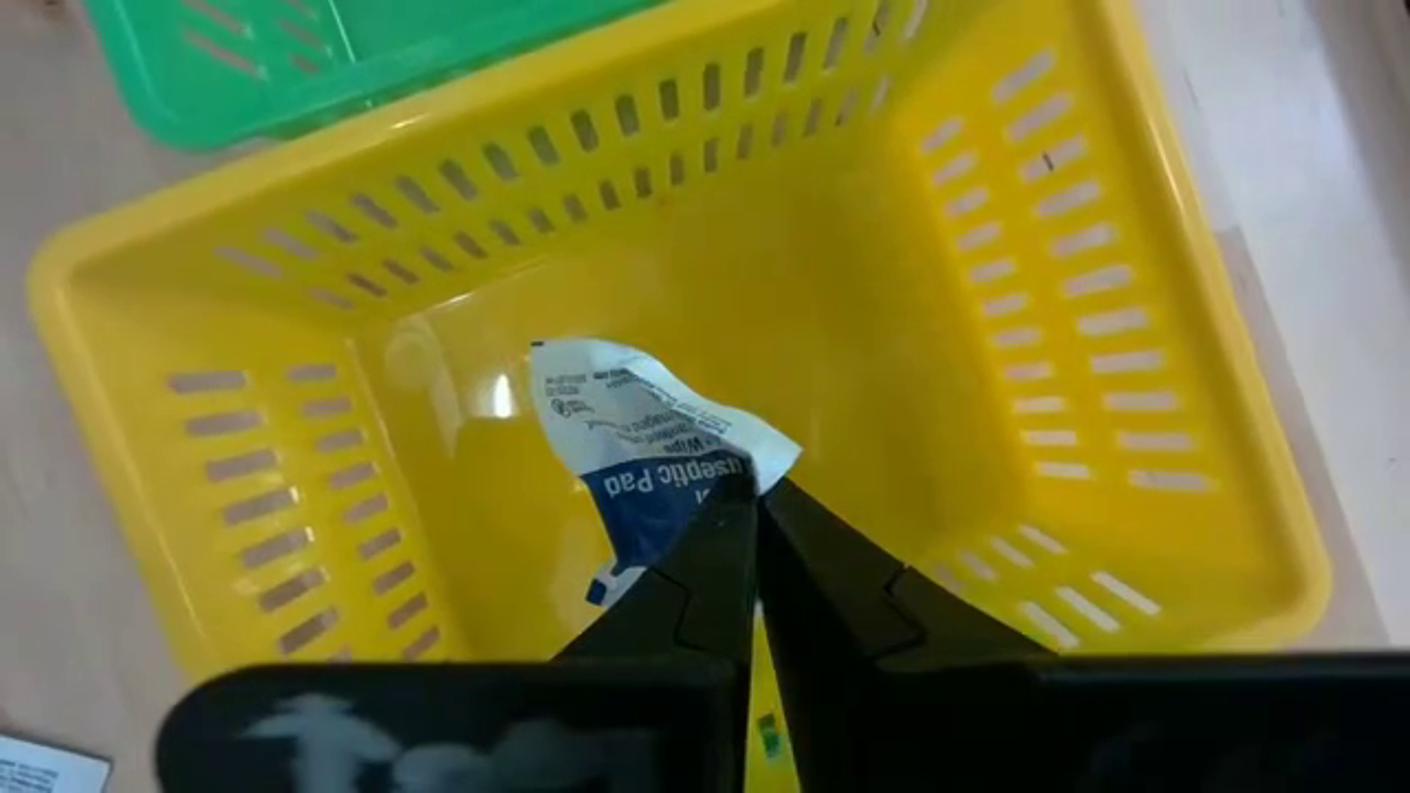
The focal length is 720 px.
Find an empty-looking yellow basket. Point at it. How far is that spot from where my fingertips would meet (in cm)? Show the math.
Where the fingertips would meet: pixel (772, 520), depth: about 10.9 cm
Empty-looking yellow basket: pixel (1058, 287), depth: about 12.7 cm
Ahead = object depth - fingertip depth = 12.7 - 10.9 = 1.8 cm
Right of the fingertips: about 5.2 cm
Down from the fingertips: about -3.8 cm
Straight-line distance = sqrt(ahead^2 + right^2 + down^2) = sqrt(1.8^2 + 5.2^2 + (-3.8)^2) = 6.7 cm
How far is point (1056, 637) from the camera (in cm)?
12.2
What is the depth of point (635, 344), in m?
0.153
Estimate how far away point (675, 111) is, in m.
0.118
